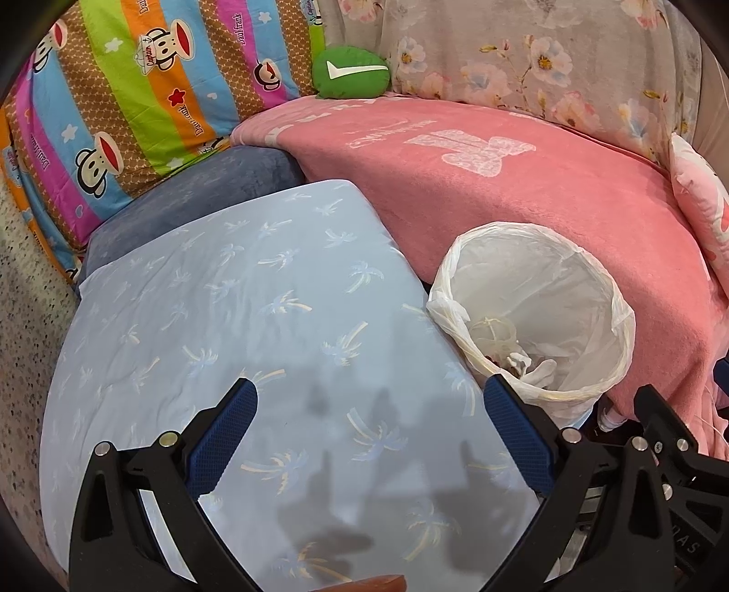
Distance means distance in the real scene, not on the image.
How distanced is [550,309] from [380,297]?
0.912ft

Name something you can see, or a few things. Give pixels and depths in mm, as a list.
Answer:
- white plastic bag [592, 292]: 288 mm

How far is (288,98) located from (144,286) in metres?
1.04

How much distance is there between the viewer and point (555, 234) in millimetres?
315

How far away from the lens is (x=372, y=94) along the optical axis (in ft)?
3.28

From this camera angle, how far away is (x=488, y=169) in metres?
0.41

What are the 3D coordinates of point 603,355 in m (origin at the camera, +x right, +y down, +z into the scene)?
(0.272, 0.068, 0.240)

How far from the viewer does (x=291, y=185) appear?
788 mm

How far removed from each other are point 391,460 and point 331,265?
0.23m

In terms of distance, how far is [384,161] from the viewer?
477 mm

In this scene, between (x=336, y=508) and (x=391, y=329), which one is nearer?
(x=336, y=508)

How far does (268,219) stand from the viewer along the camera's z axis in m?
0.43

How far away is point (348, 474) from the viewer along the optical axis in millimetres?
180

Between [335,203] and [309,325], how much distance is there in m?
0.24

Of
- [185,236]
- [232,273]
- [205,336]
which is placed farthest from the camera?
[185,236]

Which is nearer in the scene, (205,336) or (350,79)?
(205,336)

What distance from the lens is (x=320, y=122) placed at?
69.9 centimetres

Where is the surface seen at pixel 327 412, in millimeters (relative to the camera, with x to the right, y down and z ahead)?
(-36, 95, 215)
